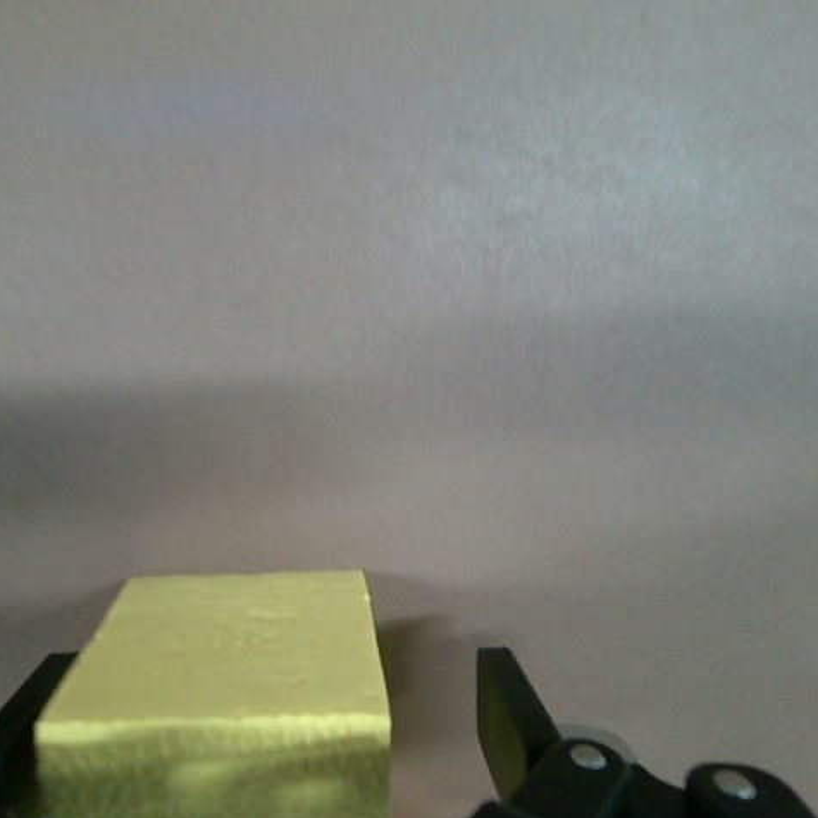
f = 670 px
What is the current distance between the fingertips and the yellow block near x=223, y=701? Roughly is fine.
The yellow block near x=223, y=701 lies roughly 0.06m from the fingertips.

